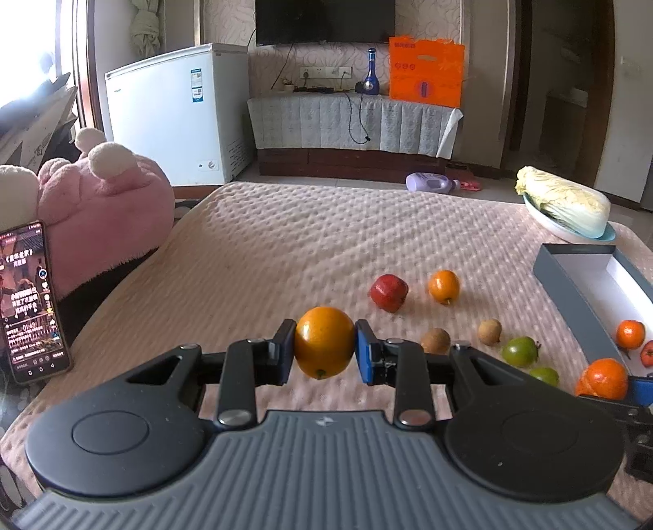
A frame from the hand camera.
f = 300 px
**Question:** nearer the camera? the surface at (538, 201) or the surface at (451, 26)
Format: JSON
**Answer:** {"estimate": "surface at (538, 201)"}

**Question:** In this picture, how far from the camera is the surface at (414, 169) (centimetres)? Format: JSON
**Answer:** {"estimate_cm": 170.9}

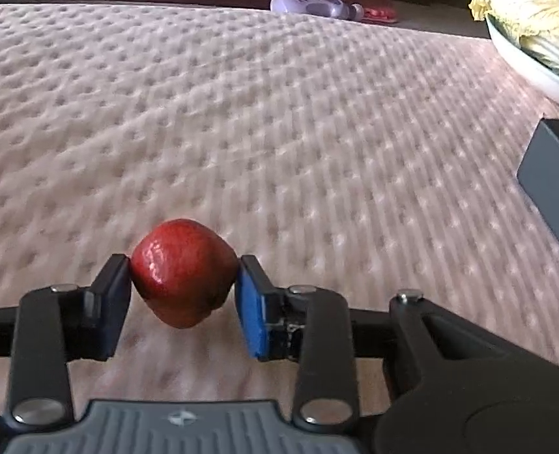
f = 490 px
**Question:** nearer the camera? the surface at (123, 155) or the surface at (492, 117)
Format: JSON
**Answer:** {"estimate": "surface at (123, 155)"}

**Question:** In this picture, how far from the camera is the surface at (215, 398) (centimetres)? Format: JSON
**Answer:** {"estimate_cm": 15.7}

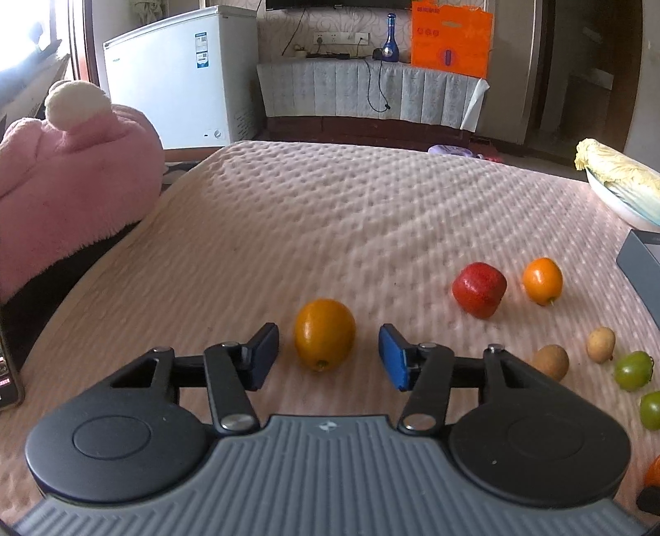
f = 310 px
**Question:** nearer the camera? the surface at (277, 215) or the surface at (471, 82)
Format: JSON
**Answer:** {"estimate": "surface at (277, 215)"}

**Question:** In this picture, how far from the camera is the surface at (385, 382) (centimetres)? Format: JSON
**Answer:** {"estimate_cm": 15.1}

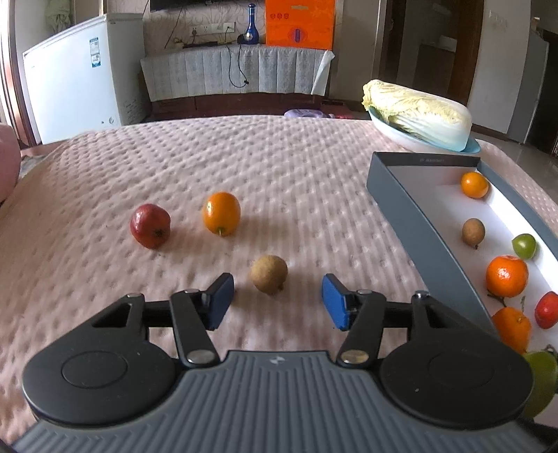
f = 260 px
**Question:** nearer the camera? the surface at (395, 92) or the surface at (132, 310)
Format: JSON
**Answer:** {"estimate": "surface at (132, 310)"}

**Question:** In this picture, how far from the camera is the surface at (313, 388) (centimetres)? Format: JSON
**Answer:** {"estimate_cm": 4.9}

